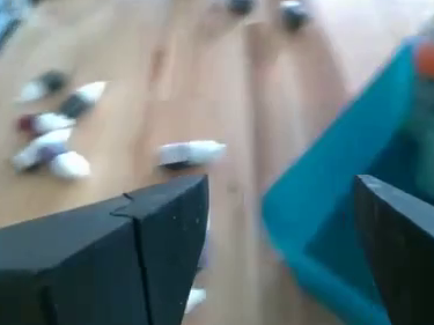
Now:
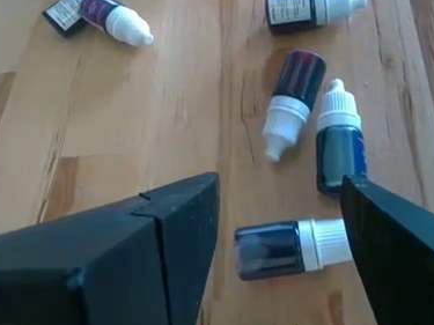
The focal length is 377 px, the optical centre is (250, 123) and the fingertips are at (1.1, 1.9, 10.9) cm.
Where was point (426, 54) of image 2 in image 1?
[255, 184]
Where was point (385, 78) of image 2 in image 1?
[229, 199]
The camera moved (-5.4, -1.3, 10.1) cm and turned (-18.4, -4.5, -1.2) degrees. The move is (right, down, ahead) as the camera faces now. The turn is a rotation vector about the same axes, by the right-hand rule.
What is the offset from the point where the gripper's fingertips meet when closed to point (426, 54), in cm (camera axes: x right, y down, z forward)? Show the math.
In image 1: (255, 184)
Lens distortion: small
Without the rotation = (255, 184) rotated by (18.4, 4.5, 1.2) degrees = (285, 62)
Disparity in x = 285 - 426 = -141 px
Pixels from centre = 285 - 250 = 35 px
Depth = (focal length × move right - pixels from centre × move ahead) / disparity = (377 × (-5.4) - 35 × 10.1) / (-141) = (-2035.8 - 353.5) / (-141) = -2389.3 / (-141) = 16.9 cm
Right of the camera = (x - centre x) × depth / focal length = (426 - 250) × 16.9 / 377 = 7.9 cm
Down from the camera = (y - centre y) × depth / focal length = (54 - 123) × 16.9 / 377 = -3.1 cm
Offset = (right, down, depth) - fingertips = (7.9, -3.1, 16.9) - (1.1, 1.9, 10.9) = (6.8, -5.0, 6.0) cm
Is that point where the fingertips would close? no
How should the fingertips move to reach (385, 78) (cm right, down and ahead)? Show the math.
In image 1: (229, 199)
Lens distortion: small
Without the rotation = (229, 199) rotated by (18.4, 4.5, 1.2) degrees = (259, 76)
Disparity in x = 259 - 385 = -126 px
Pixels from centre = 259 - 250 = 9 px
Depth = (focal length × move right - pixels from centre × move ahead) / disparity = (377 × (-5.4) - 9 × 10.1) / (-126) = (-2035.8 - 90.9) / (-126) = -2126.7 / (-126) = 16.9 cm
Right of the camera = (x - centre x) × depth / focal length = (385 - 250) × 16.9 / 377 = 6.1 cm
Down from the camera = (y - centre y) × depth / focal length = (78 - 123) × 16.9 / 377 = -2.0 cm
Offset = (right, down, depth) - fingertips = (6.1, -2.0, 16.9) - (1.1, 1.9, 10.9) = (5.0, -3.9, 6.0) cm
Is that point where the fingertips would close? no
